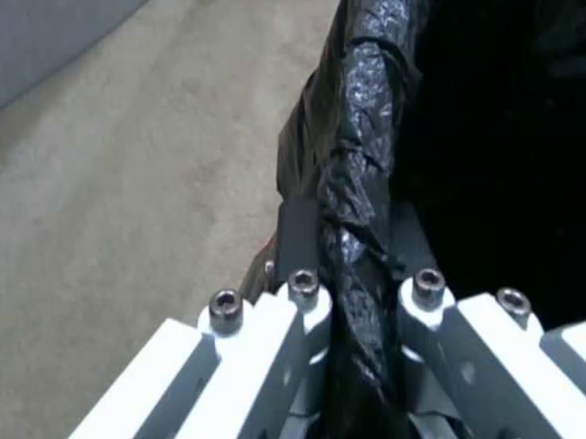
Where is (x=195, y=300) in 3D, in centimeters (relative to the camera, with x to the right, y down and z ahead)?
(-13.0, 8.1, 53.4)

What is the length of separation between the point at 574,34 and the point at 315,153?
0.12 m

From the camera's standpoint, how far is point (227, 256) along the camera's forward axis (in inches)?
22.85

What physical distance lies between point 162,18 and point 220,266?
0.52 meters

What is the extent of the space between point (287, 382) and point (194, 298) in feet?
1.56

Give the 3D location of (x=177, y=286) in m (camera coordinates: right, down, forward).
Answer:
(-0.155, 0.068, 0.539)

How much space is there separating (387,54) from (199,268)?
0.48 m

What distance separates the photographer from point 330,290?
97 millimetres

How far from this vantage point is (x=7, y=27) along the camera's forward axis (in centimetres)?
58.5

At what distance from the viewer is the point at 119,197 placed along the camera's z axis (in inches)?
23.41

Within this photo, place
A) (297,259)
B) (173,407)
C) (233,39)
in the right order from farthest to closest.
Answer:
(233,39)
(297,259)
(173,407)

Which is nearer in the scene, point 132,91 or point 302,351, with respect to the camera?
point 302,351

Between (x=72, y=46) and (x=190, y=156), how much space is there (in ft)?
0.93

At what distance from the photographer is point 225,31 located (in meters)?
0.89

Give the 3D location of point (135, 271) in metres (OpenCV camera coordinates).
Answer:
(-0.212, 0.052, 0.538)

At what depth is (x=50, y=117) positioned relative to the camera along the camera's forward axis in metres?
0.65

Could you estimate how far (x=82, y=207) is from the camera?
1.873 ft

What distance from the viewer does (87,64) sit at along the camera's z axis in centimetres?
73.3

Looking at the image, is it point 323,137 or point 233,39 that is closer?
point 323,137

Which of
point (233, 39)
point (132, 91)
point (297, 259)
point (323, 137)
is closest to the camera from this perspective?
point (297, 259)

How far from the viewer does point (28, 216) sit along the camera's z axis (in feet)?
1.79

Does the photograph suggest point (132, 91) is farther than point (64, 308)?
Yes

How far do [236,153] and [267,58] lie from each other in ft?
0.86
